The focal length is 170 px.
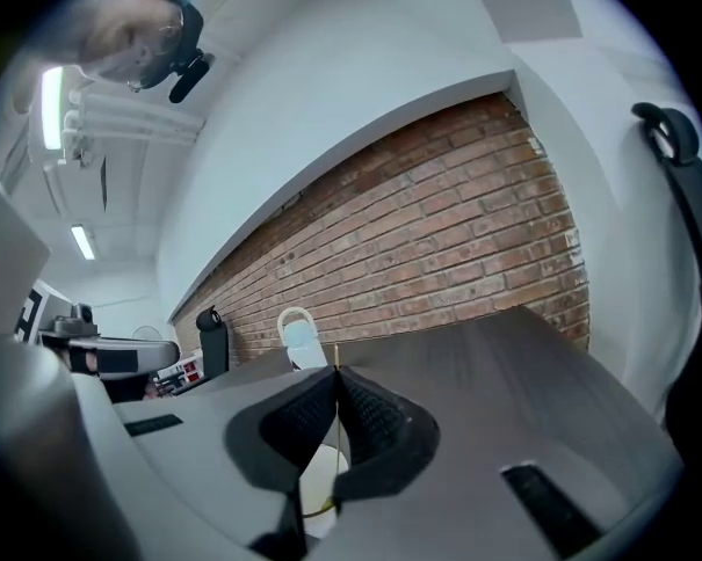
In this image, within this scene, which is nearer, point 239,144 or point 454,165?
point 454,165

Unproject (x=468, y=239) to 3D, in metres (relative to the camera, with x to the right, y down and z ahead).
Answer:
(0.354, -0.123, 0.470)

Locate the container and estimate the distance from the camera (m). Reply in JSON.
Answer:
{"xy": [299, 335], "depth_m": 0.391}

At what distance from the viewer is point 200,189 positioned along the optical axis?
96.4 cm

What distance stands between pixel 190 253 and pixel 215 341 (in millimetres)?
782

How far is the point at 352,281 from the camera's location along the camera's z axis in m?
0.66

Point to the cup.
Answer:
(321, 482)

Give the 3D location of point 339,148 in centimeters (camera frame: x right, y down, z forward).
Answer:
(-3.4, -43.2, 49.5)

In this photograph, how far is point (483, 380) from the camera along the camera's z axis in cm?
24.2

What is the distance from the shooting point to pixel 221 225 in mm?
833

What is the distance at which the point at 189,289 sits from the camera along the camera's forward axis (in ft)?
4.25

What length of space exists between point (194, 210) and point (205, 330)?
3.165 feet

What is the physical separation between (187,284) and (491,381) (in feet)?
6.81

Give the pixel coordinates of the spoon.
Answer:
(335, 351)

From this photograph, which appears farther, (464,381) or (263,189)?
(263,189)

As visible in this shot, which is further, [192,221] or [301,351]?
[192,221]

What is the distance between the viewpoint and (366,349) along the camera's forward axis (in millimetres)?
568

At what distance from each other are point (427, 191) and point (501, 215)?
0.24 m

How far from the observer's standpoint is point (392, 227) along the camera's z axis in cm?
57.0

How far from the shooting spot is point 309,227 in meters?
0.72
